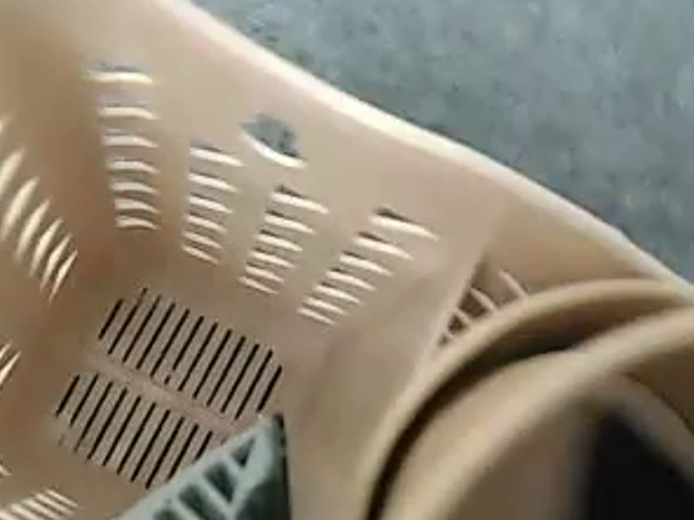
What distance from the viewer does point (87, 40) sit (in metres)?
0.16

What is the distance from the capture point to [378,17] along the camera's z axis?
0.30m

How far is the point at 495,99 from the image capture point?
296mm

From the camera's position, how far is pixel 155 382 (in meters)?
0.27

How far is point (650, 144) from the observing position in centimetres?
30.0

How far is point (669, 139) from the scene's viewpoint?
301 millimetres

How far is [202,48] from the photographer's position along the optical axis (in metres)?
0.15

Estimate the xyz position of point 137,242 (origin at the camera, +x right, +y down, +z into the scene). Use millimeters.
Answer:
(-49, -4, 253)

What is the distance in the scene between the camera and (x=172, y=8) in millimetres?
146

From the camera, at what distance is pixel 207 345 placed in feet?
0.88
